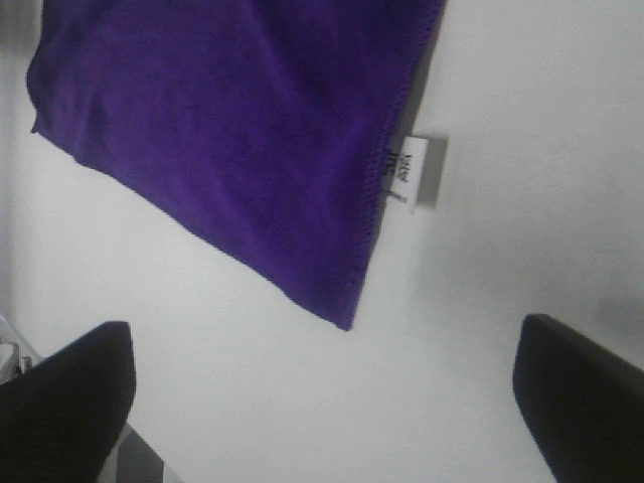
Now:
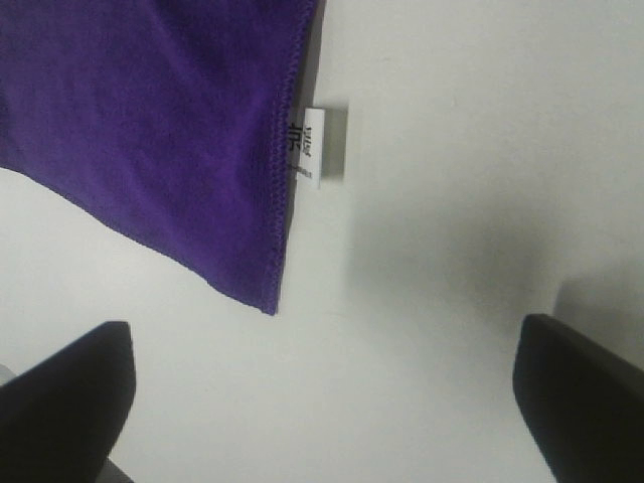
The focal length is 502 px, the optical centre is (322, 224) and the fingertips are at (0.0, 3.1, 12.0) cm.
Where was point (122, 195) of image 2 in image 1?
[208, 203]
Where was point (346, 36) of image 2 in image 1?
[455, 71]
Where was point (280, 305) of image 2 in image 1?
[355, 321]
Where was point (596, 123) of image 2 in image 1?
out of view
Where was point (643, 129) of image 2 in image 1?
out of view
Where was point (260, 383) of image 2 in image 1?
[325, 395]
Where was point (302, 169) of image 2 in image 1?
[395, 193]
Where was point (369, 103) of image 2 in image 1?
[471, 136]
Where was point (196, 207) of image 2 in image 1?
[282, 221]
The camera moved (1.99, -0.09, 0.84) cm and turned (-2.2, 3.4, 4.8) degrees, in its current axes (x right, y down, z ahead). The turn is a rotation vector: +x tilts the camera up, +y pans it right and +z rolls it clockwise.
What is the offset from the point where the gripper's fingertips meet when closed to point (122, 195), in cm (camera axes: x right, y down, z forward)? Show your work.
Match in image 1: (208, 203)
Lens distortion: small
Without the rotation = (208, 203) rotated by (2.2, -3.4, -4.8) degrees = (174, 194)
Parallax in x = 174 − 122 = 52 px
Pixels from centre = 174 − 322 = -148 px
Depth = (focal length × move right − pixels from centre × move ahead) ÷ parallax = (502 × 1.99 − (-148) × 0.84) ÷ 52 = (998.98 − (-124.32)) ÷ 52 = 1123.3 ÷ 52 = 21.6 cm
Right of the camera = (x − centre x) × depth ÷ focal length = (122 − 322) × 21.6 ÷ 502 = -8.6 cm
Down from the camera = (y − centre y) × depth ÷ focal length = (195 − 224) × 21.6 ÷ 502 = -1.2 cm
From the fingertips = (right, down, depth) − fingertips = (-8.6, -1.2, 21.6) − (0.0, 3.1, 12.0) = (-8.6, -4.3, 9.6) cm
Between the fingers? no
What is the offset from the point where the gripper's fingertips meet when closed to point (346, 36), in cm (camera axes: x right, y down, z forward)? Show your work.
Match in image 1: (455, 71)
Lens distortion: small
Without the rotation = (455, 71) rotated by (2.2, -3.4, -4.8) degrees = (411, 42)
Parallax in x = 411 − 346 = 65 px
Pixels from centre = 411 − 322 = 89 px
Depth = (focal length × move right − pixels from centre × move ahead) ÷ parallax = (502 × 1.99 − 89 × 0.84) ÷ 65 = (998.98 − 74.76) ÷ 65 = 924.22 ÷ 65 = 14.2 cm
Right of the camera = (x − centre x) × depth ÷ focal length = (346 − 322) × 14.2 ÷ 502 = 0.7 cm
Down from the camera = (y − centre y) × depth ÷ focal length = (36 − 224) × 14.2 ÷ 502 = -5.3 cm
From the fingertips = (right, down, depth) − fingertips = (0.7, -5.3, 14.2) − (0.0, 3.1, 12.0) = (0.7, -8.4, 2.2) cm
Between the fingers? no
